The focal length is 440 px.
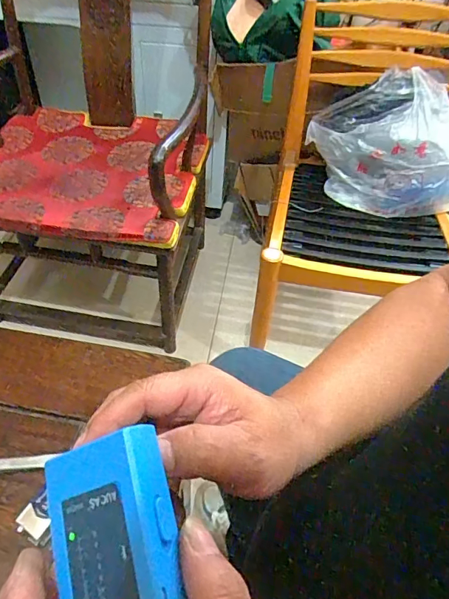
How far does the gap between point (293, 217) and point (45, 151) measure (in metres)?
0.66

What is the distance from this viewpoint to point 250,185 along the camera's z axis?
1407mm

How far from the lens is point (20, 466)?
0.36 meters

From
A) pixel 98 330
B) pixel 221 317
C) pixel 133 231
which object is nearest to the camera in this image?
pixel 133 231

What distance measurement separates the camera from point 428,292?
15.23 inches

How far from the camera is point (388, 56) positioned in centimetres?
102.3

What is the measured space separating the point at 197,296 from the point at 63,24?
0.88 metres

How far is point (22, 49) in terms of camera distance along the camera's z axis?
1138 millimetres

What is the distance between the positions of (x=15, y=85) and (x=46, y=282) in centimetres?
57.7

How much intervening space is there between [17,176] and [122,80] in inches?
15.08

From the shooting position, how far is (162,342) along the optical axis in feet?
4.13

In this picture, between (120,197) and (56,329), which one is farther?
(56,329)

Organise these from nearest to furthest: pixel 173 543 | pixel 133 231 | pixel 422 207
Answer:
pixel 173 543
pixel 133 231
pixel 422 207

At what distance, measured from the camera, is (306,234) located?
3.310 ft

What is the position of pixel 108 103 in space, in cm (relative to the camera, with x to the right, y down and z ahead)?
(-31.6, -53.6, 115.0)

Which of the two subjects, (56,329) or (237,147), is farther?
(237,147)

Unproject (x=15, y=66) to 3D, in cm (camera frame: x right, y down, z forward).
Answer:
(-57.5, -63.9, 113.0)

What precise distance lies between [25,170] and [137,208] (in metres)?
0.32

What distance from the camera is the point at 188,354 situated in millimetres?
1302

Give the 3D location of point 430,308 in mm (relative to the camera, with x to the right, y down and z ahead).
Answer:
(164, 6, 372)

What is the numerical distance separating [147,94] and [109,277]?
1.918ft

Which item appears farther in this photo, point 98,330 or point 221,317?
point 221,317

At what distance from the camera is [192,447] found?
23.7 cm
